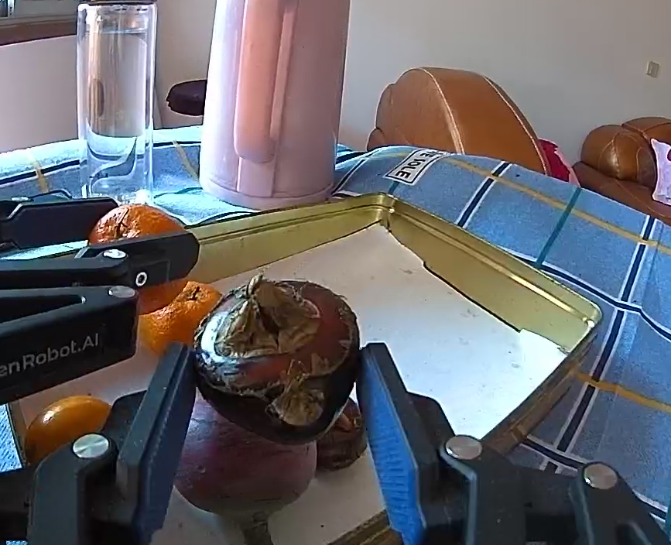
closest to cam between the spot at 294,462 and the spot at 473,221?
the spot at 294,462
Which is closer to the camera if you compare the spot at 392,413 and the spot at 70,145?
the spot at 392,413
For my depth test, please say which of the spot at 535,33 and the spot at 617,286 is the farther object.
the spot at 535,33
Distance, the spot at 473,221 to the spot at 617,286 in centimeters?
13.8 cm
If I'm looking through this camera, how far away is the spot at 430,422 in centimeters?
8.7 cm
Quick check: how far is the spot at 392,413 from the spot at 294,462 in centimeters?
7.0 cm
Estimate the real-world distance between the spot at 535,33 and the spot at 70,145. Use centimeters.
249.3 cm
